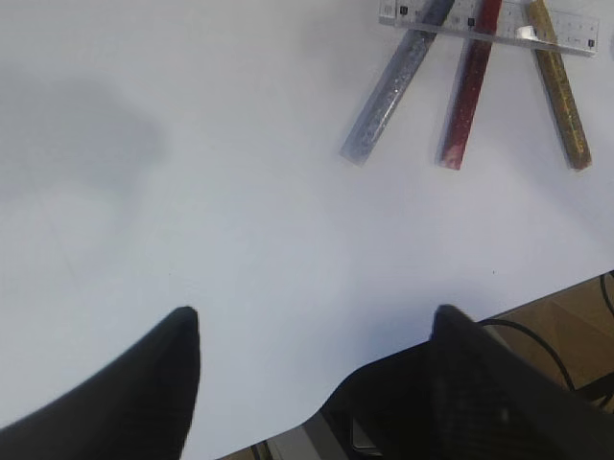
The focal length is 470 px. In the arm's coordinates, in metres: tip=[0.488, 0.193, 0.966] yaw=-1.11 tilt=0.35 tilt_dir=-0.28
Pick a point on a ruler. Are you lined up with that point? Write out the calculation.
Ruler: pixel (575, 33)
Spot straight below the gripper: (240, 230)
Gap right in the image: about 0.245 m
Gap up in the image: about 0.141 m
Image right, in the arm's axes = (cos(yaw), sin(yaw)) = (cos(-1.11), sin(-1.11)) = (0.445, -0.896)
Image up, in the arm's axes = (-sin(yaw), cos(yaw)) = (0.896, 0.445)
Move = gap right * image right + gap up * image up = 0.245 * (0.445, -0.896) + 0.141 * (0.896, 0.445) = (0.235, -0.157) m
New position = tip + move = (0.488, 0.193) + (0.235, -0.157) = (0.723, 0.036) m
Length of the move = sqrt(0.235^2 + (-0.157)^2) = 0.283 m
Lined up (within 0.02 m)? 0.283 >= 0.02, so no
